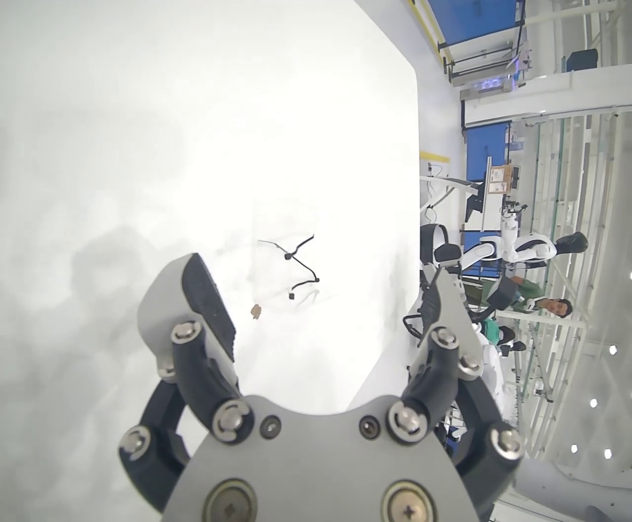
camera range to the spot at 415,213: 0.610 metres
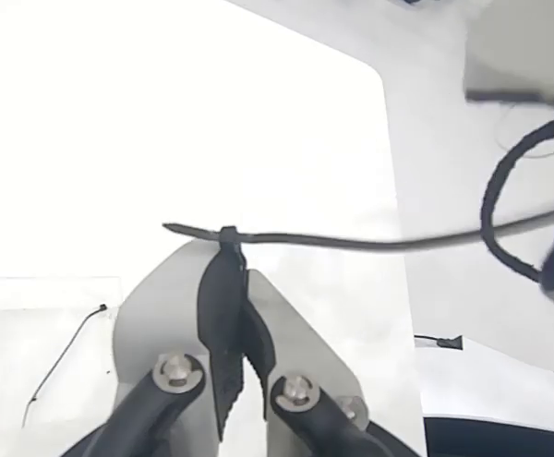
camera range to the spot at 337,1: 2.176 metres
